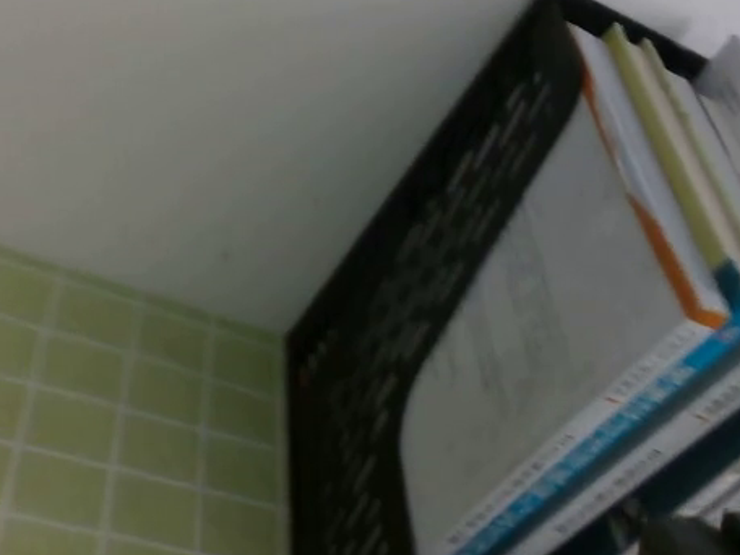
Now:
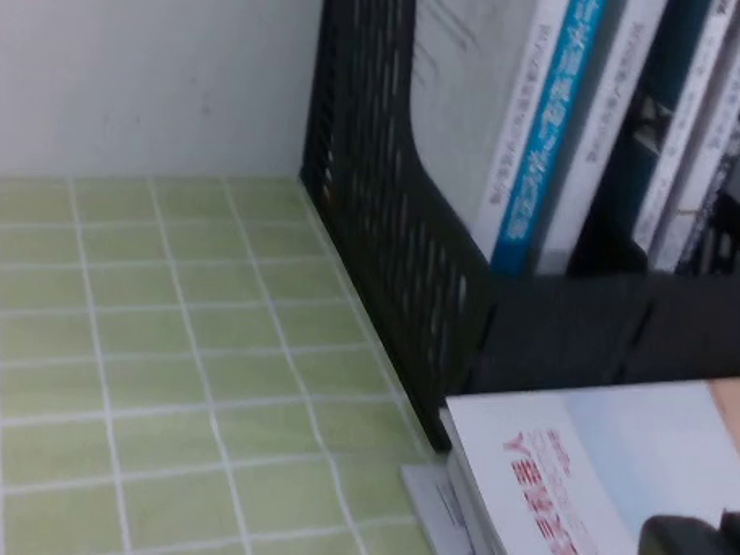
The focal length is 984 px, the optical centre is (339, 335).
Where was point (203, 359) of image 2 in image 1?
[109, 545]
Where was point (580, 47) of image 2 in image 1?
[593, 452]
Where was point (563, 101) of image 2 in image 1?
[556, 484]
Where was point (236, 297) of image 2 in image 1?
[170, 474]
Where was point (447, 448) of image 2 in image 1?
out of view
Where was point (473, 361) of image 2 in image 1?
out of view
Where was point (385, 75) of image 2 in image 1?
[400, 326]
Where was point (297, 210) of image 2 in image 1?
[269, 380]
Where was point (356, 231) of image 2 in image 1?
[315, 442]
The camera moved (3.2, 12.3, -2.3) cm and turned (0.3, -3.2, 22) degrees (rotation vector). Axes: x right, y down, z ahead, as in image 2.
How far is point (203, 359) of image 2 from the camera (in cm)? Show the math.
Match in image 1: (109, 545)
Lens distortion: small
With the camera's turn undone = (109, 545) rotated by (-0.3, 3.2, -22) degrees = (260, 608)
Parallax in y = 608 - 359 = 249 px
Pixels from centre = 608 - 335 = 273 px
Depth = (focal length * move down - pixels from centre * move ahead) / parallax = (984 * 12.3 - 273 * (-2.3)) / 249 = (12103.2 - (-627.9)) / 249 = 12731.1 / 249 = 51.1 cm
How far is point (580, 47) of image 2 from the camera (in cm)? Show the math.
Match in image 1: (593, 452)
Lens distortion: small
With the camera's turn undone = (593, 452) rotated by (-0.3, 3.2, -22) degrees = (678, 343)
Parallax in y = 343 - 47 = 296 px
Pixels from centre = 343 - 335 = 8 px
Depth = (focal length * move down - pixels from centre * move ahead) / parallax = (984 * 12.3 - 8 * (-2.3)) / 296 = (12103.2 - (-18.4)) / 296 = 12121.6 / 296 = 41.0 cm
